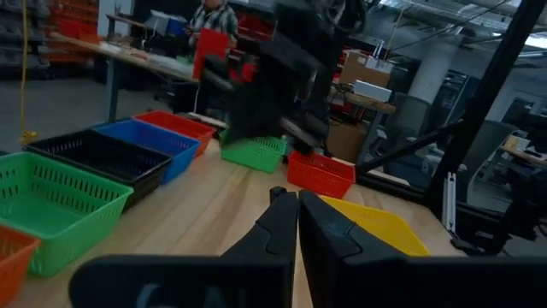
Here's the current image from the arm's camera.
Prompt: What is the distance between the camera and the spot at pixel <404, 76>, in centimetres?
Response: About 420.3 cm.

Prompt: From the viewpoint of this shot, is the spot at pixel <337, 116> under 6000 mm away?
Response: Yes

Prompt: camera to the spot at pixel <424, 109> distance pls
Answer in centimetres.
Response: Around 301.5 cm.

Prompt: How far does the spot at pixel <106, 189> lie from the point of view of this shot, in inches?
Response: Its depth is about 13.6 in.

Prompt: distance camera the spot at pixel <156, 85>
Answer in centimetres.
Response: 404.9 cm or so.

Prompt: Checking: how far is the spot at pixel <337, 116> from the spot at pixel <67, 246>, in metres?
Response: That's roughly 2.701 m.

